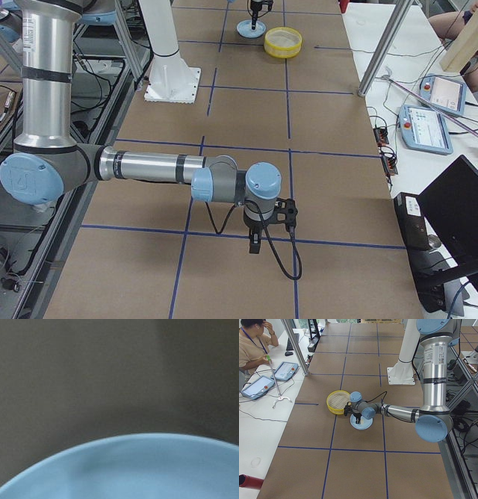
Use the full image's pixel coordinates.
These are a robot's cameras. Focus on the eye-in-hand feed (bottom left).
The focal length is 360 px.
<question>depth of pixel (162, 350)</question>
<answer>Roughly 15.4 centimeters.</answer>
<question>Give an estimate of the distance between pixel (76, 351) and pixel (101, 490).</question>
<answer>That's roughly 5.9 centimeters.</answer>
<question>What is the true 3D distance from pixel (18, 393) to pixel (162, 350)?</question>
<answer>Around 6.3 centimeters.</answer>
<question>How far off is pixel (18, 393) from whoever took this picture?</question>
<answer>Pixel (18, 393) sits about 14.8 centimeters away.</answer>
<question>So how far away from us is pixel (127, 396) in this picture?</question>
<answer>The camera is 15.3 centimeters from pixel (127, 396).</answer>
